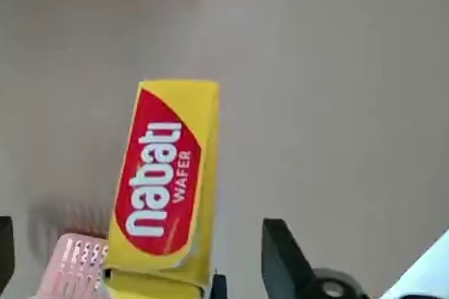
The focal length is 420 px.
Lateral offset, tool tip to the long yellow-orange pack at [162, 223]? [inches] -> Just about 0.3 inches right.
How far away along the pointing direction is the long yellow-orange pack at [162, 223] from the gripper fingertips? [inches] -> About 1.2 inches.
